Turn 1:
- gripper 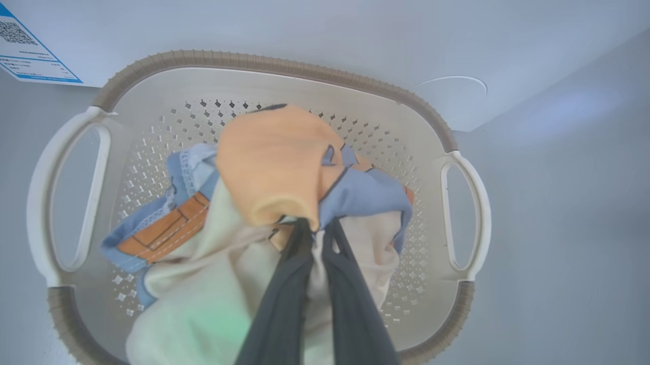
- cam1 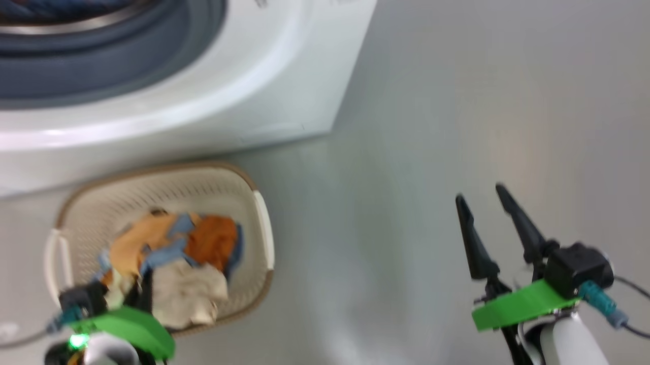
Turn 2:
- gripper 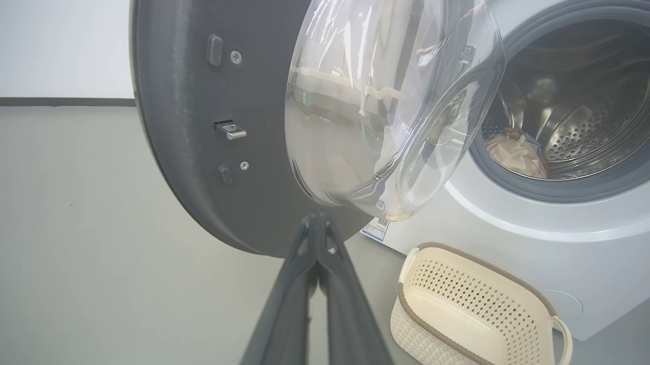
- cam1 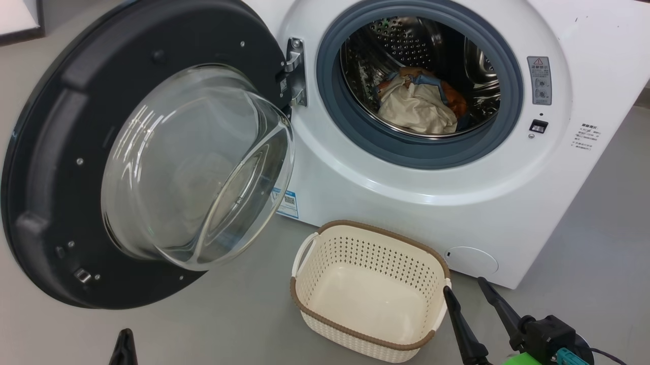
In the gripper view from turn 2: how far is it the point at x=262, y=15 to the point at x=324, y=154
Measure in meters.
0.101
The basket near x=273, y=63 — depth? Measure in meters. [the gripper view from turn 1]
0.196
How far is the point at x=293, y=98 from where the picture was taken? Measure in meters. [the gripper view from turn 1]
0.218
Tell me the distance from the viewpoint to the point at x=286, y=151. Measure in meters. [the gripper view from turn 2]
0.190
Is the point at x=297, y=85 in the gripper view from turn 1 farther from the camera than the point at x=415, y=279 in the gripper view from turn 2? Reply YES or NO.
NO
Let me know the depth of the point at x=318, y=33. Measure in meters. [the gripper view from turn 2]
0.154
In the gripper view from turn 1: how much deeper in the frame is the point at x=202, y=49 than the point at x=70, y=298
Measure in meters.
0.045
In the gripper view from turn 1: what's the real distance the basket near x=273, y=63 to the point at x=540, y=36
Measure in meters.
0.226
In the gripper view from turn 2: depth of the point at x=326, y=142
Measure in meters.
0.189
